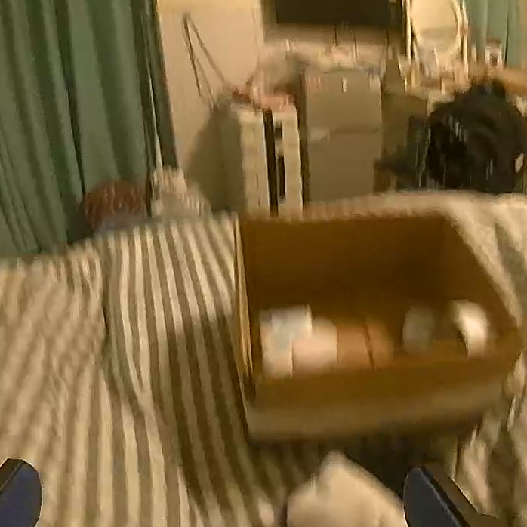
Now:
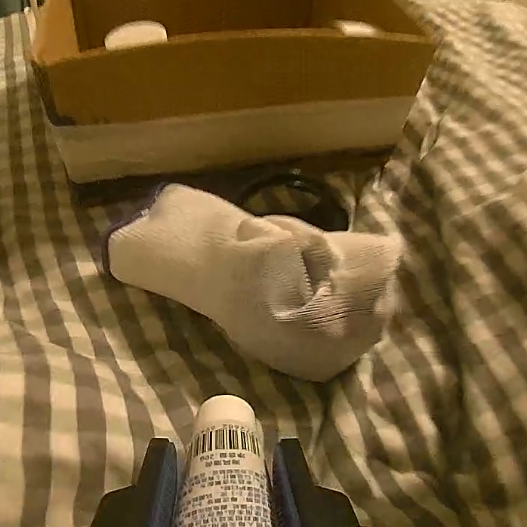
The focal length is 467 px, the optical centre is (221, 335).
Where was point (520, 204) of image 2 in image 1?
out of view
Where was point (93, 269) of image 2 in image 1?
[269, 511]
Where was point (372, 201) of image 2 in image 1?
[469, 457]
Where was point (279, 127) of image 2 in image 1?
[408, 412]
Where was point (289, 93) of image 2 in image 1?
[419, 391]
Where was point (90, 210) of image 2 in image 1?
[263, 460]
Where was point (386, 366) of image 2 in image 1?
out of view
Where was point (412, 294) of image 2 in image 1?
out of view
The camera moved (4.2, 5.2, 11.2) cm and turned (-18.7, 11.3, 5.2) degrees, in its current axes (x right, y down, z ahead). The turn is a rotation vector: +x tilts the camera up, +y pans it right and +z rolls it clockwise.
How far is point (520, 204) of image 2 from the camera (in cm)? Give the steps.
In image 1: out of view, so can't triangulate
Estimated depth ≈ 18.9 cm
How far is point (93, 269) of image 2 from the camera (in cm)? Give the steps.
In image 1: (269, 511)
Lens distortion: too large to triangulate
Estimated depth ≈ 22.9 cm
